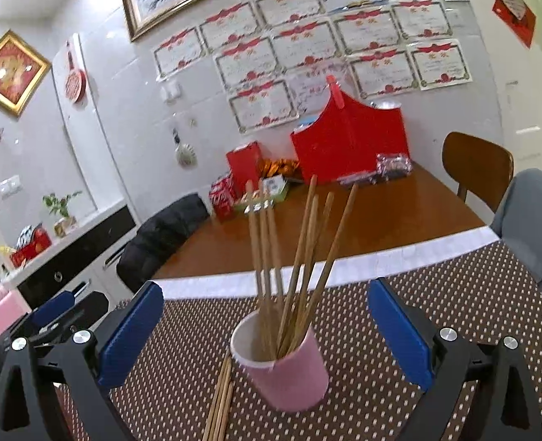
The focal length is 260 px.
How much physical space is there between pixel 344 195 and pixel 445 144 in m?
0.478

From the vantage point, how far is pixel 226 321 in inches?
16.52

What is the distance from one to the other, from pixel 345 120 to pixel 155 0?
112.9 cm

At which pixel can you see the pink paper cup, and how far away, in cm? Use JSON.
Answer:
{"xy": [286, 373], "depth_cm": 20.3}

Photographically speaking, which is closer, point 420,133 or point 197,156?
point 420,133

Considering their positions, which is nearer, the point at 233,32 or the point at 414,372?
the point at 414,372

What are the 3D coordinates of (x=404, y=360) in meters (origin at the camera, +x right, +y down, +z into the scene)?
(0.048, 0.050, 0.073)

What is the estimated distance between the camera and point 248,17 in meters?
0.852

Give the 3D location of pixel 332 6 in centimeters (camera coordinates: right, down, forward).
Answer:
(25.9, -86.8, 76.2)

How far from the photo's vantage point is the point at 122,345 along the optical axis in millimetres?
71

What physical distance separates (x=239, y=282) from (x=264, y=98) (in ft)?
2.669

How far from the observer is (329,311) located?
1.207 feet

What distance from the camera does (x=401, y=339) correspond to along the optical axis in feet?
0.258

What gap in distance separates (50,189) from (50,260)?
1.827 ft

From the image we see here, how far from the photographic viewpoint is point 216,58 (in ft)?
3.167

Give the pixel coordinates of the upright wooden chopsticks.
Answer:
(294, 274)

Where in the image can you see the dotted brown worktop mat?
(453,432)

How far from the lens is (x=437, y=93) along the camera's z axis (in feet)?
2.696

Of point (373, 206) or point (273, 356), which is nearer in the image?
point (273, 356)

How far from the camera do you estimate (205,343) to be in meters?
0.382
